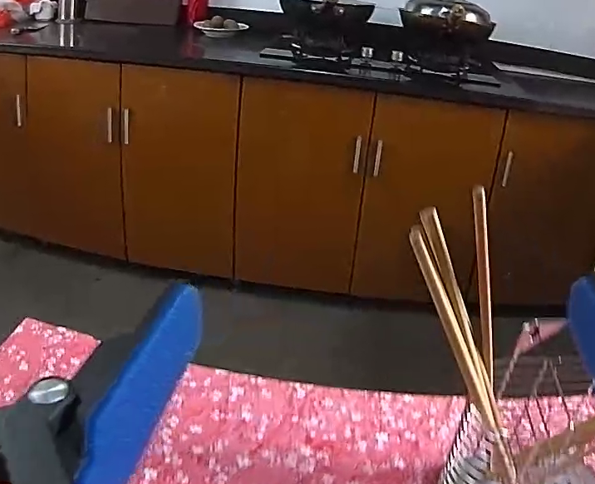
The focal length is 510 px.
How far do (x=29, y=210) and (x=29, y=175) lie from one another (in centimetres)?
14.3

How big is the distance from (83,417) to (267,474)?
361mm

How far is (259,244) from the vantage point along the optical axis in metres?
1.599

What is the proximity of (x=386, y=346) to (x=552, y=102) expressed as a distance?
86.5 cm

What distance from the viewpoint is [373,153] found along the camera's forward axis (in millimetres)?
1410

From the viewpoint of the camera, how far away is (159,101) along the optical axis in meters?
1.416

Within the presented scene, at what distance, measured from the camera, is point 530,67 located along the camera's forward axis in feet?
5.669

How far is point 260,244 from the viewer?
160.0cm

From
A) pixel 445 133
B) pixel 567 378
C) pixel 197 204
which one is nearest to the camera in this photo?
pixel 567 378

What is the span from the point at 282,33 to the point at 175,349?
1829 millimetres

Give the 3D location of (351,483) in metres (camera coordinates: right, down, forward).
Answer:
(0.037, 0.205, 0.398)

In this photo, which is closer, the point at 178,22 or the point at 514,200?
the point at 514,200

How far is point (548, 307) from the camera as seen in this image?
162.1 cm

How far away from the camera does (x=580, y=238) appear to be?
146.3cm

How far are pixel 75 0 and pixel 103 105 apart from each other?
706 mm

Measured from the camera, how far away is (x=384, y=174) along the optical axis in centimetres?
143.5

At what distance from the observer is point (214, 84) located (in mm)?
1373

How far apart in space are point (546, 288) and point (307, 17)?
1.171 metres

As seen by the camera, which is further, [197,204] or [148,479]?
[197,204]

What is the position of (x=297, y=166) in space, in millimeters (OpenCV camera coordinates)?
(-2, -214, 1458)

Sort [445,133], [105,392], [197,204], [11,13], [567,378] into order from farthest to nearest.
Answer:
[11,13] > [197,204] > [445,133] > [567,378] > [105,392]

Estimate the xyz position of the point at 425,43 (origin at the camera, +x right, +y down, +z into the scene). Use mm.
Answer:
(393, -617, 1484)
